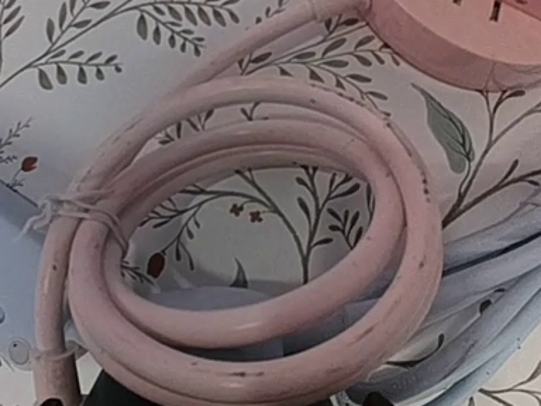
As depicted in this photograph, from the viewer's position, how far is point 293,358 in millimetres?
80

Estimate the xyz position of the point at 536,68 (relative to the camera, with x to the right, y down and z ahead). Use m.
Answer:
(0.084, -0.040, 0.131)

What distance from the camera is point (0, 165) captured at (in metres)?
0.16

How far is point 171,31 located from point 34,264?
92 mm

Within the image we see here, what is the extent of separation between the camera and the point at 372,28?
0.16m

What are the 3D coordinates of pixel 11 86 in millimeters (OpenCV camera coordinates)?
(-99, -45, 163)

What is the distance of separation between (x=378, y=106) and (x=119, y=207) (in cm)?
9.2

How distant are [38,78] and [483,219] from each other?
0.17 metres

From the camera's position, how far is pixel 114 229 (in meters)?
0.11

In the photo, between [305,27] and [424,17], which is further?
[305,27]

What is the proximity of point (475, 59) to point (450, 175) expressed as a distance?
1.59 inches

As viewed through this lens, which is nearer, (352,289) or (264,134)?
(352,289)

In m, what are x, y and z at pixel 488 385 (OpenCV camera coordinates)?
(0.078, 0.064, 0.151)

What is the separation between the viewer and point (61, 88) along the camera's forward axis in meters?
0.16

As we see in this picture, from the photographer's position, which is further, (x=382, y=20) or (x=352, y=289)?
(x=382, y=20)

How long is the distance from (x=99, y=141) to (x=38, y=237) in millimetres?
44

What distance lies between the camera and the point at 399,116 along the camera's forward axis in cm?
15.7

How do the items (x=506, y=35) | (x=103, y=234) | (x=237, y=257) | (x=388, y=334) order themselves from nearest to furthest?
1. (x=388, y=334)
2. (x=103, y=234)
3. (x=506, y=35)
4. (x=237, y=257)

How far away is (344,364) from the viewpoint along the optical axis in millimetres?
79

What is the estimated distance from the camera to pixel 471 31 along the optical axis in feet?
0.42

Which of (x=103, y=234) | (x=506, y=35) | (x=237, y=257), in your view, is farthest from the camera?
(x=237, y=257)

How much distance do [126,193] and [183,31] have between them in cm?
7.5

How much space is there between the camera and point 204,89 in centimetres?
11.7
